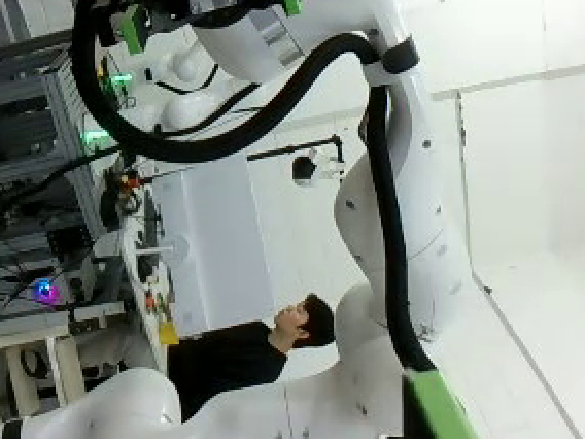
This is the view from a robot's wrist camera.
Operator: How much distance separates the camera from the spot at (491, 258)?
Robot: 481 centimeters
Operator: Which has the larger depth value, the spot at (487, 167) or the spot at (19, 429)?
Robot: the spot at (487, 167)
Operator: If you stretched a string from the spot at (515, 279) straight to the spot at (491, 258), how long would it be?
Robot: 25 centimeters
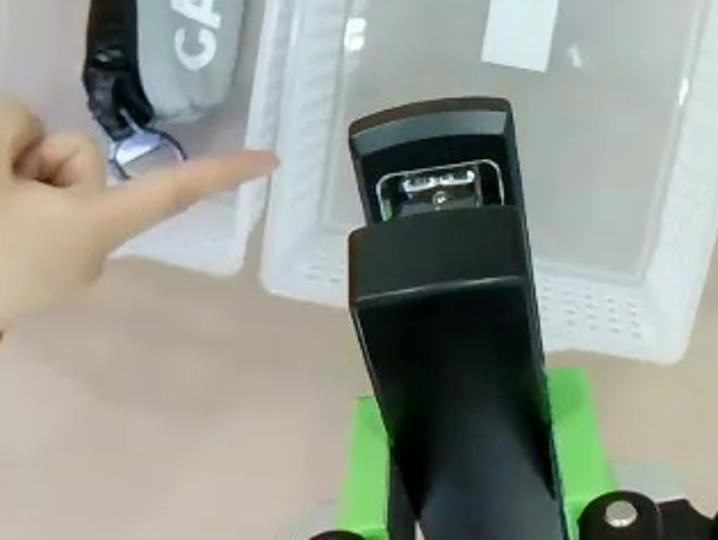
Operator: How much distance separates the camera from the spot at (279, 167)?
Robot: 39 centimeters
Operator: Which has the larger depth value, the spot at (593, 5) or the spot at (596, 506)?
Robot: the spot at (593, 5)
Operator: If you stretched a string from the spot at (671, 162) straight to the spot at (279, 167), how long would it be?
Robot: 21 centimeters
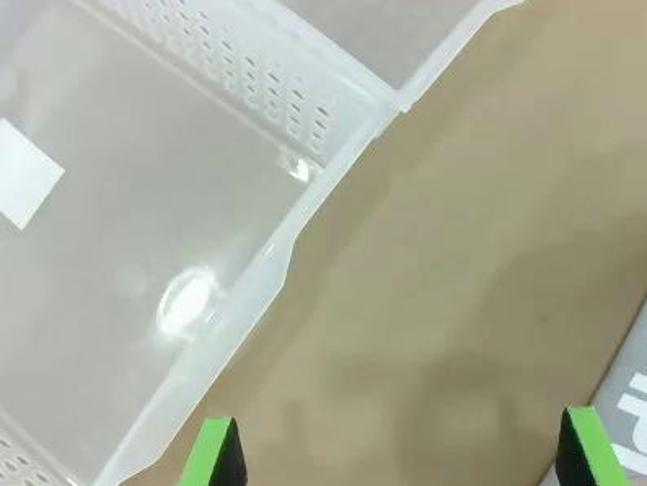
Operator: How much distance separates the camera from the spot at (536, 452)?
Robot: 25 centimeters
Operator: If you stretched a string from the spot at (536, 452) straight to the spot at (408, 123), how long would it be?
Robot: 17 centimeters
